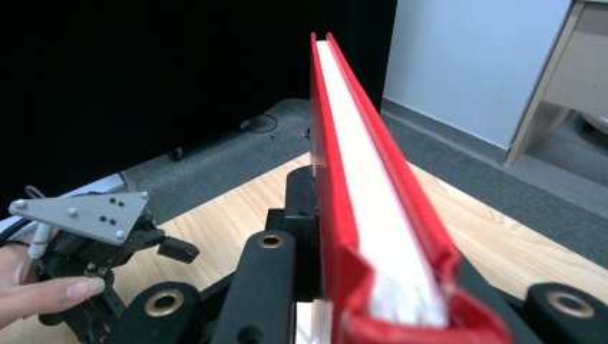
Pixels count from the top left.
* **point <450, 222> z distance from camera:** 409 mm
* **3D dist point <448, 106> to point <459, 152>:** 233 mm
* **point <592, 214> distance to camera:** 1157 mm
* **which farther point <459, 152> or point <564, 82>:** point <459, 152>
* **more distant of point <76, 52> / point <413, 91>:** point <413, 91>
